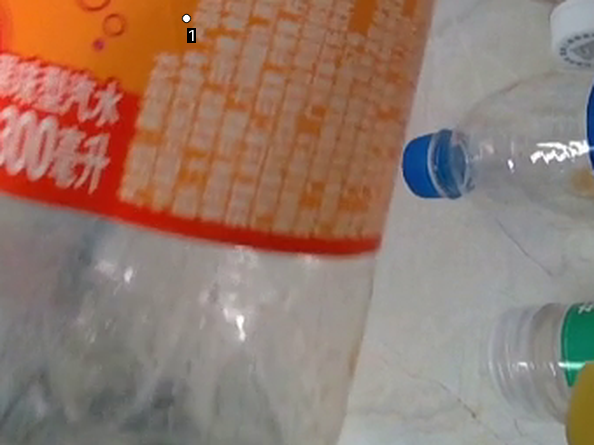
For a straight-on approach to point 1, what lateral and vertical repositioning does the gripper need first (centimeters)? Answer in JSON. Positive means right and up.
{"right_cm": -0.4, "up_cm": 5.5}
